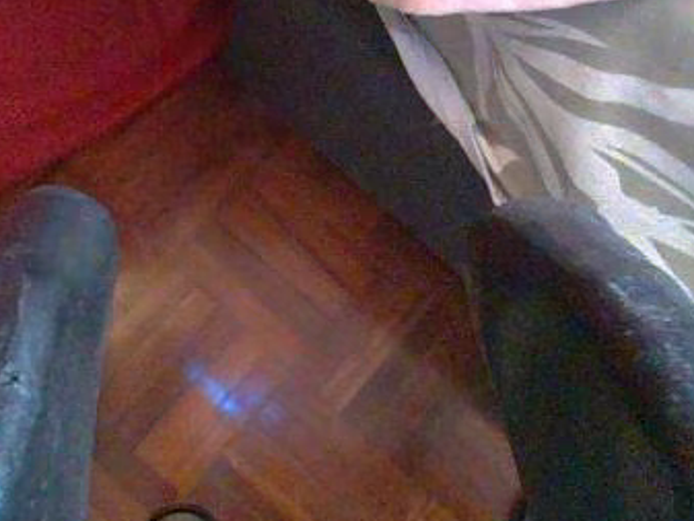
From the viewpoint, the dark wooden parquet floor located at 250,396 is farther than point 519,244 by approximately 55.4 centimeters.
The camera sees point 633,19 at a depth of 31.6 centimeters.
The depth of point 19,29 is 42.5 centimeters.
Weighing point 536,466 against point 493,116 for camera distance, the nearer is point 536,466.
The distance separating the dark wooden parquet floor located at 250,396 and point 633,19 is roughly 42.5 centimeters.
